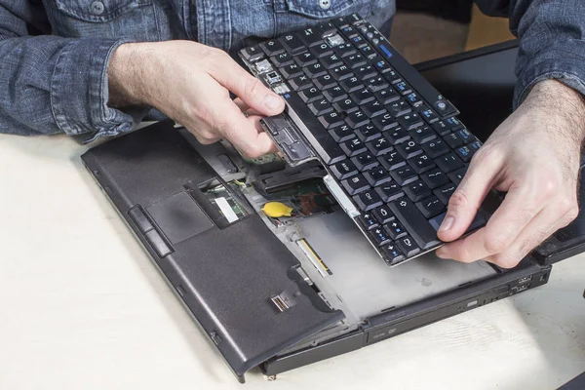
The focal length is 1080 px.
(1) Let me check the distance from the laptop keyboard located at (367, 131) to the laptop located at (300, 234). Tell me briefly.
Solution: Best guess: 0.111 m.
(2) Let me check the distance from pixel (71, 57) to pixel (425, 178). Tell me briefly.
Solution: Best guess: 0.361 m.
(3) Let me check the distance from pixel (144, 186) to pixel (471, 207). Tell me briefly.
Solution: Best guess: 0.289 m.
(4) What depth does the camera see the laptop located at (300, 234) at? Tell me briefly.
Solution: Estimated at 0.920 m.
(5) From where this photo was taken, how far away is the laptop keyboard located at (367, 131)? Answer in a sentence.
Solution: The depth is 0.948 m.
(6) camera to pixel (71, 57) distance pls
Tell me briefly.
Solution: About 1.026 m.
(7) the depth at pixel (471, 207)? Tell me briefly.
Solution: 0.869 m, roughly.
